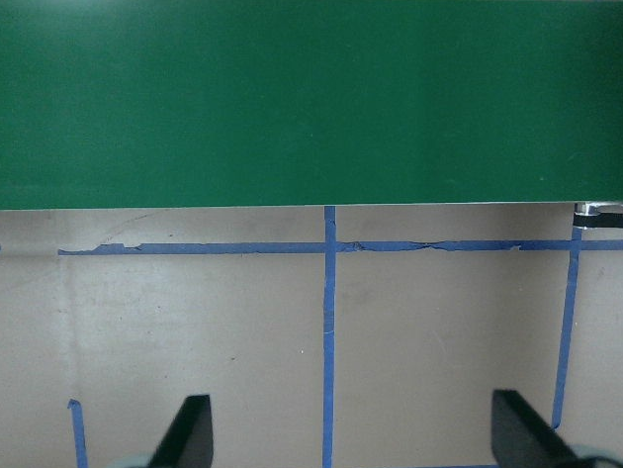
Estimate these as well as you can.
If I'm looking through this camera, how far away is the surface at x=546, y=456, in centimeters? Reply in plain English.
The surface at x=546, y=456 sits about 11.0 centimeters away.

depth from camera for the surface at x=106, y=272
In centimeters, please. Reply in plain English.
42.4 centimeters, roughly.

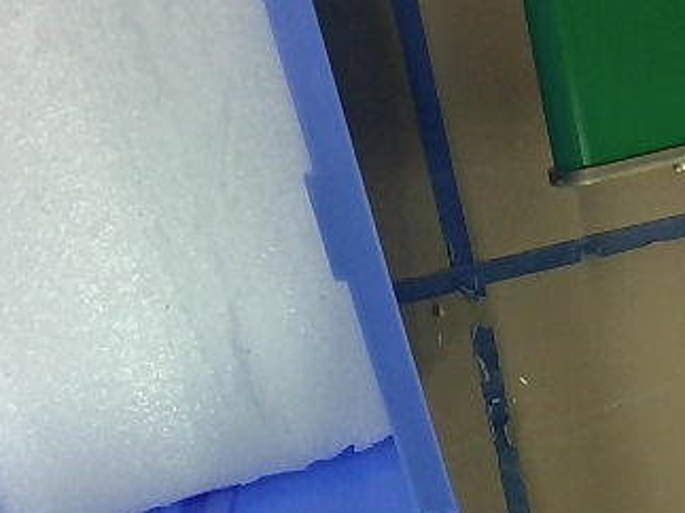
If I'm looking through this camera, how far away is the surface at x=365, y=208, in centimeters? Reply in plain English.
The surface at x=365, y=208 sits about 25.8 centimeters away.

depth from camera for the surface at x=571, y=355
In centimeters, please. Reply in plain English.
41.0 centimeters, roughly.

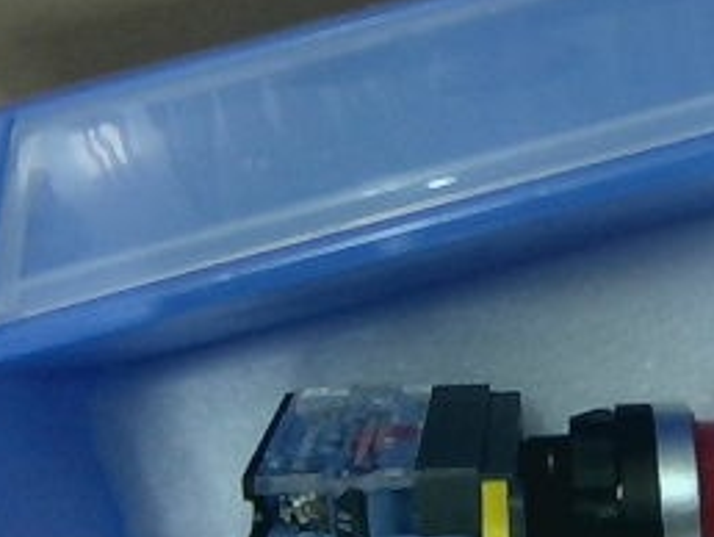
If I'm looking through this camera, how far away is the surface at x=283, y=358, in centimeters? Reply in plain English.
The surface at x=283, y=358 sits about 22.3 centimeters away.

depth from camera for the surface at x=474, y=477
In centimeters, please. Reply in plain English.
18.5 centimeters, roughly.

